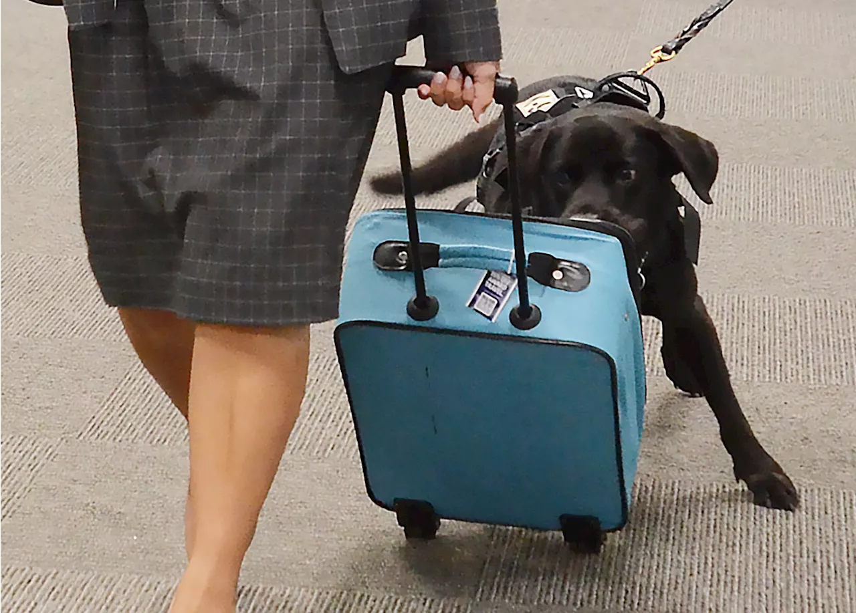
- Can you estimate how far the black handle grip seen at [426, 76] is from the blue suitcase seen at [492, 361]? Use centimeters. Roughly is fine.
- roughly 37 centimeters
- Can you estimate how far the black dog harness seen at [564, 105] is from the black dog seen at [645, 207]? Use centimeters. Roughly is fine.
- roughly 22 centimeters
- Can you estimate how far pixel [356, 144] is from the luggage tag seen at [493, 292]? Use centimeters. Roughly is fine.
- roughly 26 centimeters
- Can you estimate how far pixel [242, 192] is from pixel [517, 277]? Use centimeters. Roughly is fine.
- roughly 36 centimeters
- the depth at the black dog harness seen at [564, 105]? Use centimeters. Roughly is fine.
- roughly 246 centimeters
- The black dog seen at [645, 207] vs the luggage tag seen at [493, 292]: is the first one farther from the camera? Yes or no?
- yes
